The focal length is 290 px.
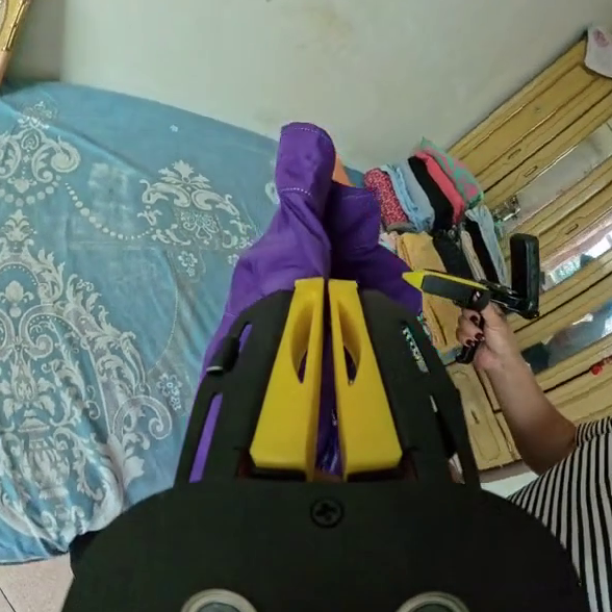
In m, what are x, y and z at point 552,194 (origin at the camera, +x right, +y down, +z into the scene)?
(1.125, -0.505, 0.985)

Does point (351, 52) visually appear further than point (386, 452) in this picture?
Yes

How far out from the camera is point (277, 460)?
0.064 meters

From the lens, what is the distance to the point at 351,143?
1066mm

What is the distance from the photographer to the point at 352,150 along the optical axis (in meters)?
1.108

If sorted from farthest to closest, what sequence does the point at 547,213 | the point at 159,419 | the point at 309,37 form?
the point at 547,213
the point at 309,37
the point at 159,419

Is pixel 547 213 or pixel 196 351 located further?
pixel 547 213

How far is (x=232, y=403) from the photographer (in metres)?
0.075

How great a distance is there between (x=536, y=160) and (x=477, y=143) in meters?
0.328

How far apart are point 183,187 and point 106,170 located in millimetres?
161

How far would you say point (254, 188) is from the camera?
0.702 meters

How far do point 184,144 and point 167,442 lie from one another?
2.065 ft

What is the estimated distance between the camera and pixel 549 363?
1.107m

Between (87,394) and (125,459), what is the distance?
89mm

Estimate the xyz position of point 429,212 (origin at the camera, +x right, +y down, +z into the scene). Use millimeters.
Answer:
(472, -357, 1027)

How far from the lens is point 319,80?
0.753m

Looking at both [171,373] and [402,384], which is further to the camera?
[171,373]

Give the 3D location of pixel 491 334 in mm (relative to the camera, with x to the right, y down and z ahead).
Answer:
(245, 40, 340)

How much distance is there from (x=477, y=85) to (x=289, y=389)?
5.009ft

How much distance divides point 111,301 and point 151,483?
0.248m

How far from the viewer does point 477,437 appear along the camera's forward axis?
1.383m

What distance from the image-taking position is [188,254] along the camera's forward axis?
49.2cm

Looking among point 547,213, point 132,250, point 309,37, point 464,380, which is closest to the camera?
point 132,250
